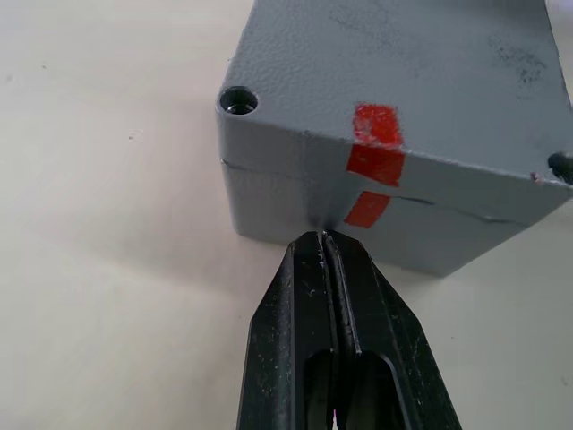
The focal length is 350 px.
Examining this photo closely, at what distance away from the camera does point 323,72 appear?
0.240 feet

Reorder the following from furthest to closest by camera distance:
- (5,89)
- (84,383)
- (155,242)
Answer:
(5,89), (155,242), (84,383)

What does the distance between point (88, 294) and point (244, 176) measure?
0.068 m

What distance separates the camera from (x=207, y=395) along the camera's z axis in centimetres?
9.7

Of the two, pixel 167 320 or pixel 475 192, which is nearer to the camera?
pixel 475 192

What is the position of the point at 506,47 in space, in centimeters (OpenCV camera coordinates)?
(5.4, -4.1, 8.5)

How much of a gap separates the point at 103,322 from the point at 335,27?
104 mm

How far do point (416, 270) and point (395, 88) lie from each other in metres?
0.065

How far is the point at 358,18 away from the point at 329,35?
1.1 centimetres

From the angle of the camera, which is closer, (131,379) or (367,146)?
(367,146)

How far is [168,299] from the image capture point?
10.9cm

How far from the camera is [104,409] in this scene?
95mm

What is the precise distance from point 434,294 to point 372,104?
72 mm

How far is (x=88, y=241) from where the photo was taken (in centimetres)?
11.6

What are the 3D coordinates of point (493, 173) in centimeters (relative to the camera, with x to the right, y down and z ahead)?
(4.0, -0.8, 6.8)

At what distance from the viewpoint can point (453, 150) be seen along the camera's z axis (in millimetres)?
68

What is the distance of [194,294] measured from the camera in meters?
0.110

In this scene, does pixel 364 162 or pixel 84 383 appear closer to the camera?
pixel 364 162

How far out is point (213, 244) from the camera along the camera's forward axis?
119mm

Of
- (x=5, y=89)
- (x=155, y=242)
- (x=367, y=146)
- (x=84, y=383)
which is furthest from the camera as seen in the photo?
(x=5, y=89)

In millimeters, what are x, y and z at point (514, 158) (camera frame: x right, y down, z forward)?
(45, -11, 69)

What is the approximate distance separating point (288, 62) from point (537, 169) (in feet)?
0.179

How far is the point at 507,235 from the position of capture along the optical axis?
8.4cm
